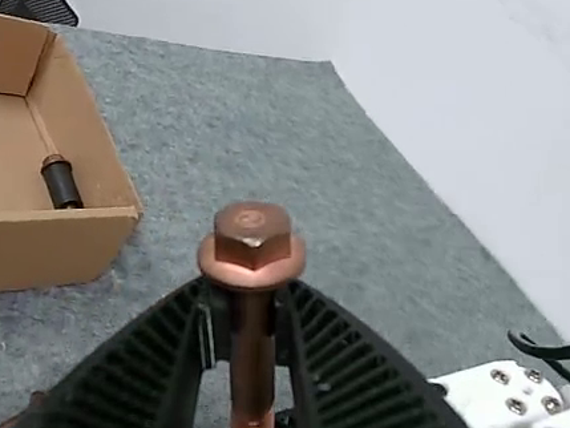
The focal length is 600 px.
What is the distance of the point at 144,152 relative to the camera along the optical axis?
496mm

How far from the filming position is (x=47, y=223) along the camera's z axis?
0.298m

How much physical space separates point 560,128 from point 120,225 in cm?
45.0

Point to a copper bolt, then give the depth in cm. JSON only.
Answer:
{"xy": [250, 249], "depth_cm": 11.7}

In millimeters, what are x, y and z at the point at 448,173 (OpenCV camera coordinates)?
(181, -45, 672)

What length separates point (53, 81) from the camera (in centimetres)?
40.9

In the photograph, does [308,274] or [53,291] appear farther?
[308,274]

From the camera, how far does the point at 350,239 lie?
54.1cm

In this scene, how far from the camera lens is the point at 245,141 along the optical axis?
574 mm

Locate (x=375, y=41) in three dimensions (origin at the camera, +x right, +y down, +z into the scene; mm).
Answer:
(105, -201, 699)

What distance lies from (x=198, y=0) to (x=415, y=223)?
1.555 feet

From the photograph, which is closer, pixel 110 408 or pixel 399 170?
pixel 110 408

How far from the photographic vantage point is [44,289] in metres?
0.358

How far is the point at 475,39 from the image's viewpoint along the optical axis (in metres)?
0.626

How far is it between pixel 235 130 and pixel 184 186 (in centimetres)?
11.5

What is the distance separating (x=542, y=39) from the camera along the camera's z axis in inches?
22.94

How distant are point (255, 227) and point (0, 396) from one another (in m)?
0.246

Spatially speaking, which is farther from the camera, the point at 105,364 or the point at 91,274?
the point at 91,274
